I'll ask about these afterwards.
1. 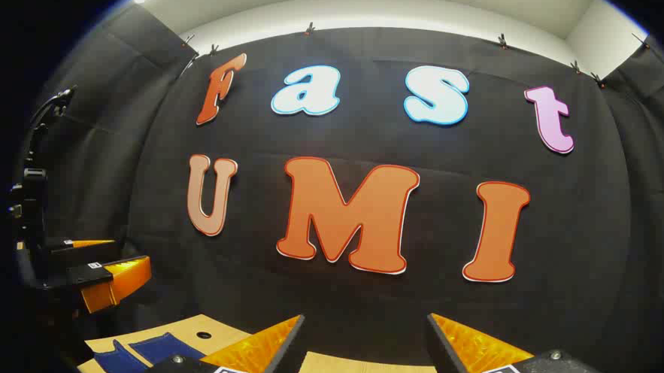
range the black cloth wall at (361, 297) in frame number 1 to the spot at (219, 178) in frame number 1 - 23.4 inches
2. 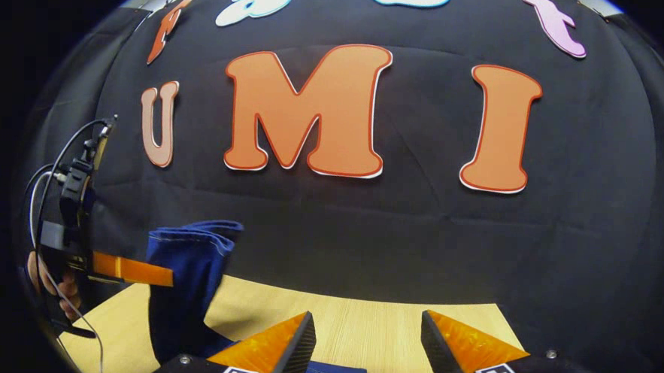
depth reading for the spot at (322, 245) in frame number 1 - 25.6 inches
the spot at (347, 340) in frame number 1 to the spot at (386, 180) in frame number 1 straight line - 22.7 inches
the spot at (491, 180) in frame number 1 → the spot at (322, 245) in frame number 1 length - 20.3 inches
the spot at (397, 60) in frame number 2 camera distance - 15.7 inches
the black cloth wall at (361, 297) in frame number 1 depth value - 24.1 inches
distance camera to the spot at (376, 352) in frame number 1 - 23.2 inches
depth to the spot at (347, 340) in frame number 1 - 24.3 inches
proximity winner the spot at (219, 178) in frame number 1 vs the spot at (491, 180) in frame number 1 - the spot at (491, 180) in frame number 1
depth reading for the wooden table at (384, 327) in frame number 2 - 19.7 inches
